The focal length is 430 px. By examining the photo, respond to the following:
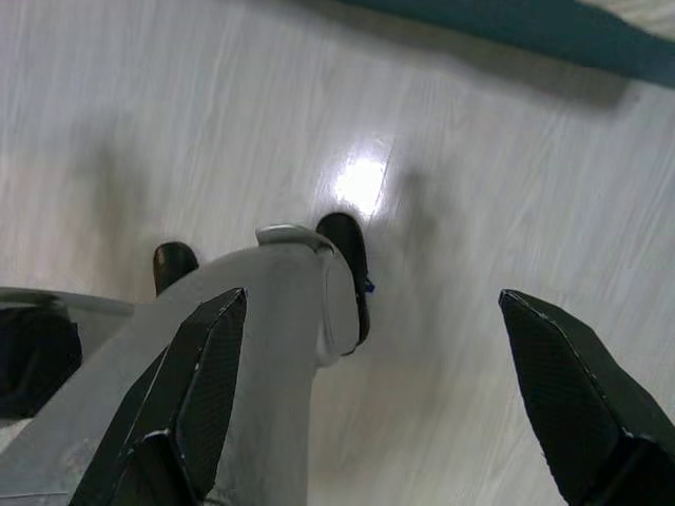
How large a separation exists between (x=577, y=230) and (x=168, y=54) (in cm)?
60.9

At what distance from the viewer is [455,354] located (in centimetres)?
62.7

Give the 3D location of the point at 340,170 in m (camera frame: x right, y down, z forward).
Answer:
(0.003, -0.106, 0.586)

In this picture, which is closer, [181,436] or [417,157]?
[181,436]

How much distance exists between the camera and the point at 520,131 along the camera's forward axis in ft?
1.86

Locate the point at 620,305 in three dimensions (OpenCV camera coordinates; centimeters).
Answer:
(40.4, 8.1, 61.0)

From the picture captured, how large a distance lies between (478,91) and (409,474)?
1.880 feet

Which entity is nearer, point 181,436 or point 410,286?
point 181,436

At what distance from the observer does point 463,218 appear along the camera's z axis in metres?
0.59

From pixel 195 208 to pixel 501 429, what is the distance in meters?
0.56

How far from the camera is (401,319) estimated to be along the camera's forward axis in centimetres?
62.5

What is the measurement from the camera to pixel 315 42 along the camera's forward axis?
1.823ft

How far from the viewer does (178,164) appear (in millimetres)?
604

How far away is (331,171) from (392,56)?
168 mm

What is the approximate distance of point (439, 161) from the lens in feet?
1.90

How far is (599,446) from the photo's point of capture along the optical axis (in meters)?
0.07

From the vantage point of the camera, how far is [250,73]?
1.862 feet

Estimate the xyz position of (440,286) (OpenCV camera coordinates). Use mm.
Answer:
(147, 55, 616)

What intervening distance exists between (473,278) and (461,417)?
21.4 centimetres

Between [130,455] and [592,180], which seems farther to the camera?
[592,180]

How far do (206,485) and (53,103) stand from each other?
2.251 ft
